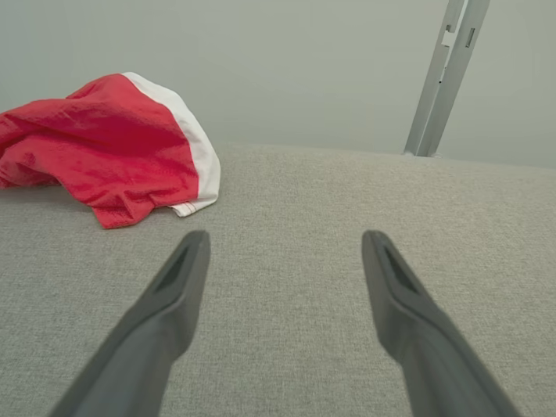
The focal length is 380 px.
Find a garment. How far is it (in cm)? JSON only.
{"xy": [112, 141], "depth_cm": 34.0}
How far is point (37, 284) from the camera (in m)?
0.264
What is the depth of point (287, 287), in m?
0.278
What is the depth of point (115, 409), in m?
0.060
